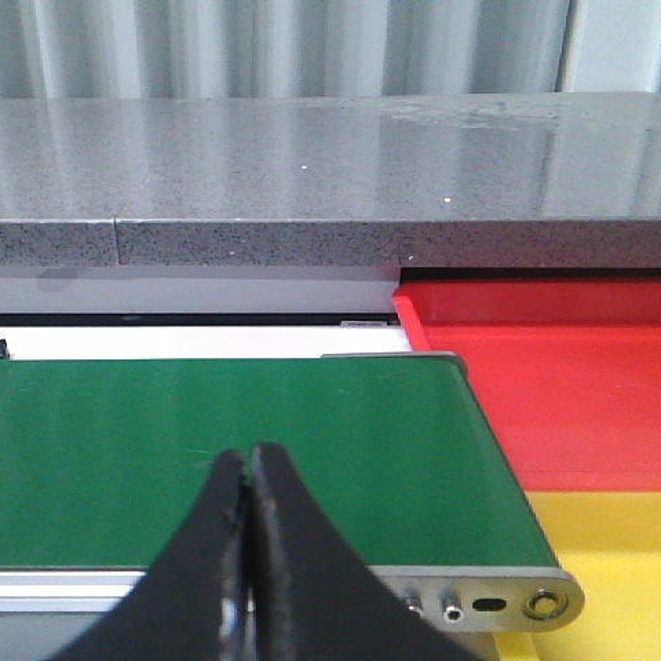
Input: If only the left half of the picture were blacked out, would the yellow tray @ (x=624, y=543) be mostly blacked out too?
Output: no
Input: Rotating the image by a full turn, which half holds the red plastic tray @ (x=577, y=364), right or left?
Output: right
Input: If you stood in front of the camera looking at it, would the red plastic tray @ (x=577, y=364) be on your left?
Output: yes
